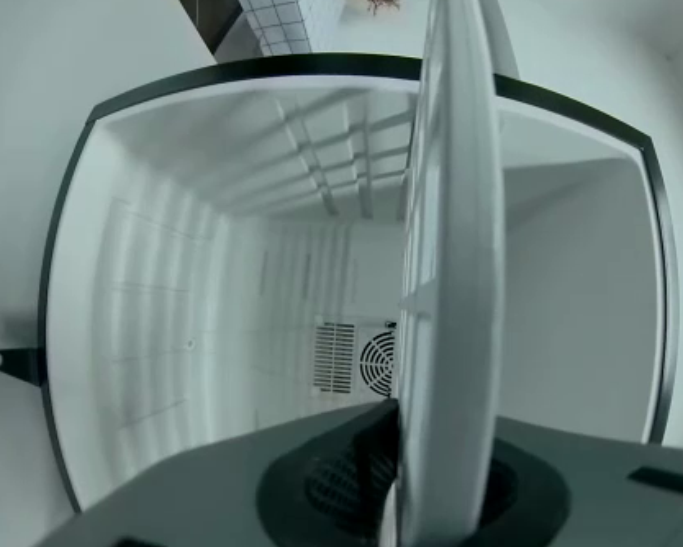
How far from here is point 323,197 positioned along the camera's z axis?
0.800ft

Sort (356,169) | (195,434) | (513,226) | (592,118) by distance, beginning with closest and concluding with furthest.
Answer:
(592,118)
(356,169)
(513,226)
(195,434)

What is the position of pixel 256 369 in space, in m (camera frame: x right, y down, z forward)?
(-0.117, 0.126, 0.323)

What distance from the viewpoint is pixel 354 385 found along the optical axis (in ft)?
0.975

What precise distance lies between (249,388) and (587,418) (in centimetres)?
37.6

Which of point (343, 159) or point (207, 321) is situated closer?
point (343, 159)

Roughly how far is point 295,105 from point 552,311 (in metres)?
0.266

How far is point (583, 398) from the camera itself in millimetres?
121

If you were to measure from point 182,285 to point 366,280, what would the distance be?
22.6 centimetres

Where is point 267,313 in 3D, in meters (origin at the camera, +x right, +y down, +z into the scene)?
(-0.098, 0.052, 0.330)

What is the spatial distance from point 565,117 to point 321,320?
0.311m

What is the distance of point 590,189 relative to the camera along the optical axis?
0.124m

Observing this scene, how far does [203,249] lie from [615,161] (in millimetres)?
428

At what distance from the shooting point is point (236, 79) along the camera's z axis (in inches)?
5.12

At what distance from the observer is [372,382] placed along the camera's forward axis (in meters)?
0.292

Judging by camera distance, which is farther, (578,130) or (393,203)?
(393,203)

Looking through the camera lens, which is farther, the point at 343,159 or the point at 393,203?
the point at 393,203

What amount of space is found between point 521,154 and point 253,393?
0.394 metres

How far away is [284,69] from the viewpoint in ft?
0.410

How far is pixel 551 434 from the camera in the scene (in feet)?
0.167

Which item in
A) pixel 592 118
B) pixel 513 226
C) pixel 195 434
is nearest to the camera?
pixel 592 118

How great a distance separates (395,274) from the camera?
30.5 centimetres

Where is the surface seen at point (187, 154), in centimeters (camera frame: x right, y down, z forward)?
(-13.2, -9.7, 19.1)
